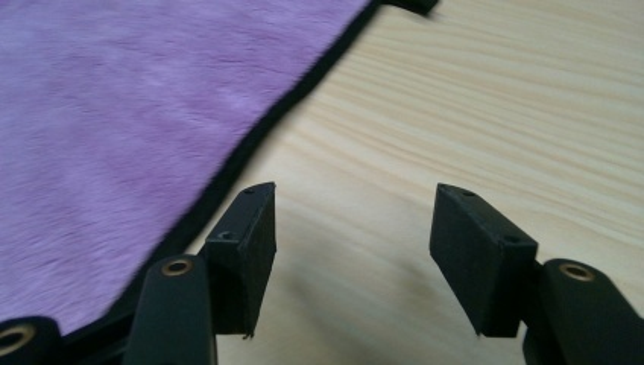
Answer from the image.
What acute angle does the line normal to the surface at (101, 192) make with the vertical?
roughly 1°
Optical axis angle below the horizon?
roughly 58°
